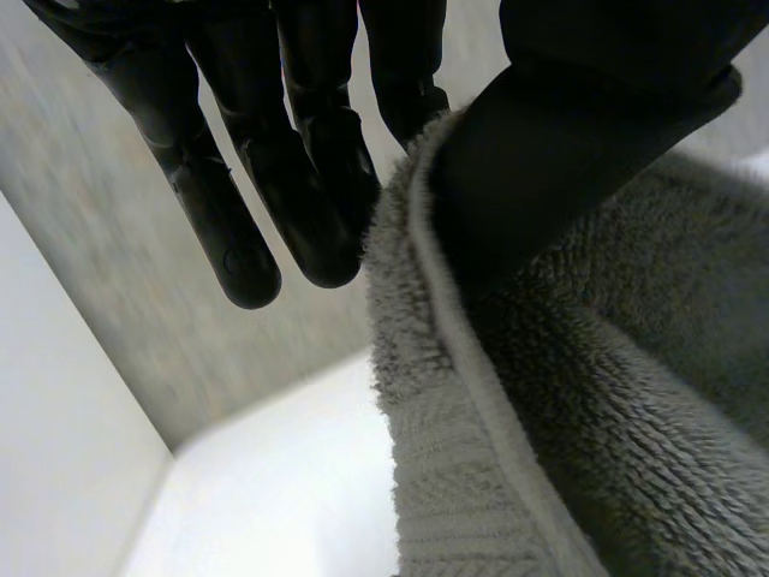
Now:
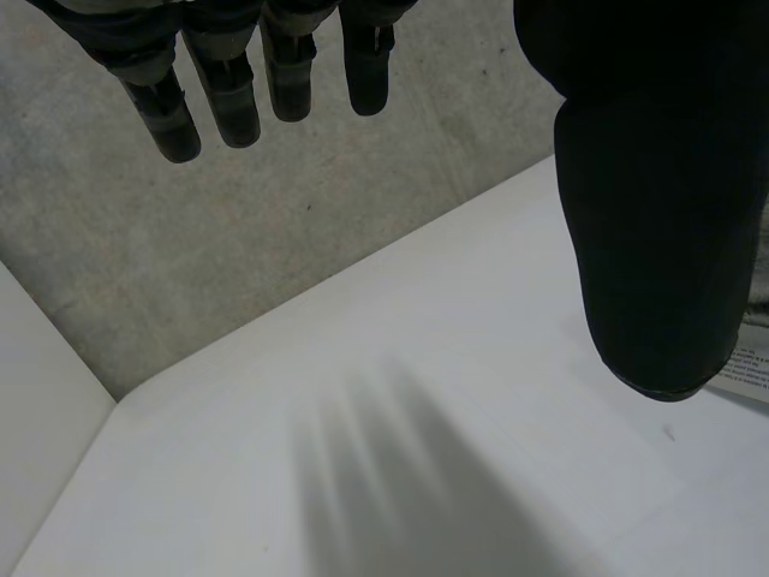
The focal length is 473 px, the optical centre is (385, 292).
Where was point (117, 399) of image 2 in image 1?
[170, 448]
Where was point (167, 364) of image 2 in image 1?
[217, 422]
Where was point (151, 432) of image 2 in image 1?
[209, 491]
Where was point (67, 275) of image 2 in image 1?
[141, 342]
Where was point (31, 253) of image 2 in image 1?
[114, 322]
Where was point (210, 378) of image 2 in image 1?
[259, 443]
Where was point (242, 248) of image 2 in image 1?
[290, 324]
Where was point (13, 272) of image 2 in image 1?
[98, 338]
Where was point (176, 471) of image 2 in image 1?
[235, 534]
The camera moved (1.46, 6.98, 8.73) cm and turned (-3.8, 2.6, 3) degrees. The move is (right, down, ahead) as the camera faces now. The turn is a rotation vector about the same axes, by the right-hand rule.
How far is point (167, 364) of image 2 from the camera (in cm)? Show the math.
In image 1: (217, 422)
Lens distortion: small
Corrected for the turn = (217, 422) rotated by (3.8, -2.6, -3) degrees = (202, 400)
Disparity in y = 400 - 364 = 36 px
Pixels from centre = 400 - 292 = 108 px
Depth = (focal length · move down - pixels from centre · move ahead) / disparity = (473 · 6.98 - 108 · 8.73) / 36 = (3301.54 - 942.84) / 36 = 2358.7 / 36 = 65.5 cm
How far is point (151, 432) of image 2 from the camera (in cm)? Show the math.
In image 1: (209, 491)
Lens distortion: small
Corrected for the turn = (209, 491) rotated by (3.8, -2.6, -3) degrees = (199, 467)
Disparity in x = 199 - 151 = 48 px
Pixels from centre = 199 - 385 = -186 px
Depth = (focal length · move right - pixels from centre · move ahead) / disparity = (473 · 1.46 - (-186) · 8.73) / 48 = (690.58 - (-1623.78)) / 48 = 2314.36 / 48 = 48.2 cm
